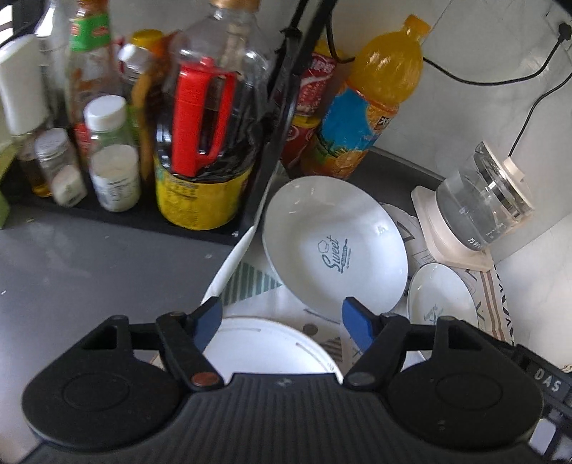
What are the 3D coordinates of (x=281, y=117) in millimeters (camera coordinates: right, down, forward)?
(-1, -81, 166)

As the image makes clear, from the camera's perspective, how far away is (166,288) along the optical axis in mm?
256

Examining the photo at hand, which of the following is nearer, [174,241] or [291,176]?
[174,241]

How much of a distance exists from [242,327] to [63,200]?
252mm

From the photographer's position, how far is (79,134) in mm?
206

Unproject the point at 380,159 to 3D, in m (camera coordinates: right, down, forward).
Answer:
(0.172, -0.139, 0.434)

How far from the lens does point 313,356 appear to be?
240 millimetres

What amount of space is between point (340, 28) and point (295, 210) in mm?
252

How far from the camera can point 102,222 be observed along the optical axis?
0.857 ft

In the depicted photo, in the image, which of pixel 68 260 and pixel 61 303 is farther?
pixel 68 260

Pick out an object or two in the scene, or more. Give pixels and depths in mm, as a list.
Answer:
- black rack [282, 107]: 165 mm
- gold-rimmed plate [265, 350]: 239 mm

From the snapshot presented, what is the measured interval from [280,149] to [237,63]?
0.07 metres

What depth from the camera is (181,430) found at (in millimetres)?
40

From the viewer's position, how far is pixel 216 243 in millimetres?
300

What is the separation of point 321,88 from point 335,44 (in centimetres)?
7.6

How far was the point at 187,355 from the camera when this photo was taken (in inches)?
2.69

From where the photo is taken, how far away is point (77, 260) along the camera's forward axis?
231mm

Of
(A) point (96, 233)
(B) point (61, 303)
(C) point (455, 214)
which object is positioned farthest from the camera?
(C) point (455, 214)
